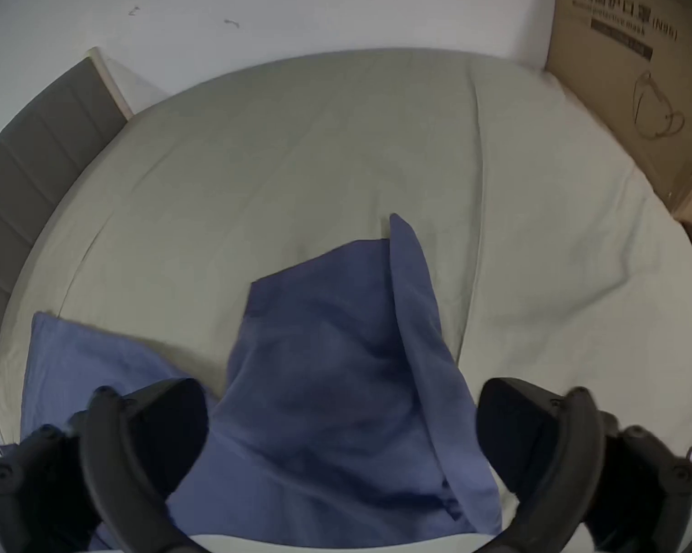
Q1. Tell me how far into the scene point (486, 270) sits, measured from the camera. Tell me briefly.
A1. From the lens, point (486, 270) is about 178 millimetres away.

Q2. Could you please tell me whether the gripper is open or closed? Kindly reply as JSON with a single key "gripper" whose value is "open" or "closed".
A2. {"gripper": "open"}

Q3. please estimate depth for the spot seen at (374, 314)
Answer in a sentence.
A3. The camera sees the spot seen at (374, 314) at a depth of 167 millimetres.

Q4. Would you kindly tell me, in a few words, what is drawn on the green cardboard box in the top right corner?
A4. The box is brown, with a mask drawing

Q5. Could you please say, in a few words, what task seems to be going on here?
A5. Folding or arranging fabric on a bed

